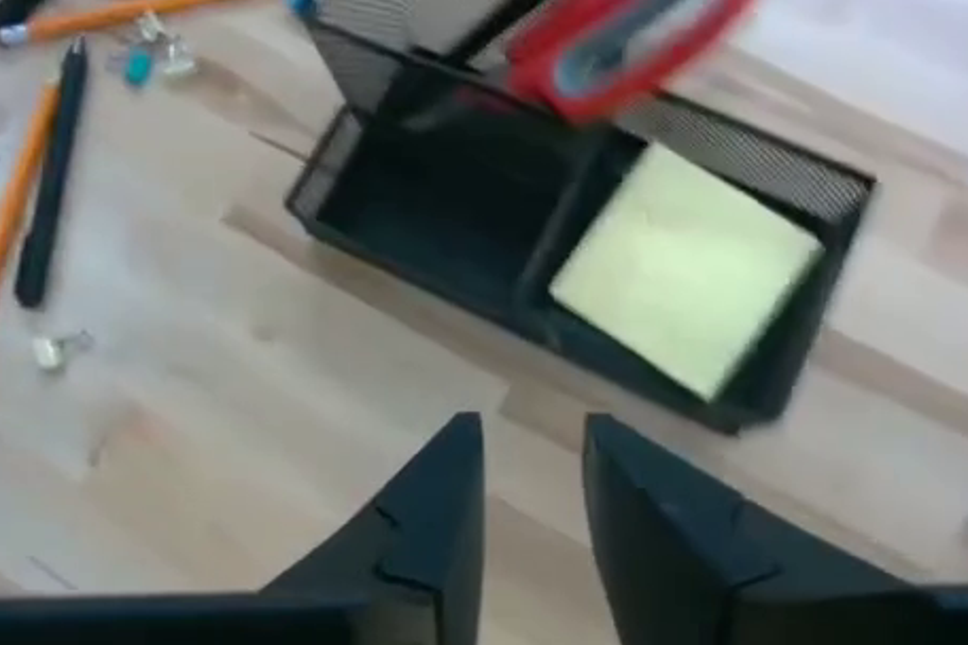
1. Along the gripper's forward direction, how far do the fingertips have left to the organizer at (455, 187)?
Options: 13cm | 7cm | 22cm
22cm
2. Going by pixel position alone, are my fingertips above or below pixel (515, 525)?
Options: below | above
above
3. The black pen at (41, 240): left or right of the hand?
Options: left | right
left
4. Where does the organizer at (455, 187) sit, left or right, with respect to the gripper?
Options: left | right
left
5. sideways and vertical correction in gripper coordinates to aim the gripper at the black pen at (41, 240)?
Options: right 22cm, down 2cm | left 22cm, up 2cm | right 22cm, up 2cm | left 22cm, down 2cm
left 22cm, down 2cm
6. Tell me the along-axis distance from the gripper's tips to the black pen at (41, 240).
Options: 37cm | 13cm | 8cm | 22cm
22cm
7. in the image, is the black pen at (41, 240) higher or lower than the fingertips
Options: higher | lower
higher
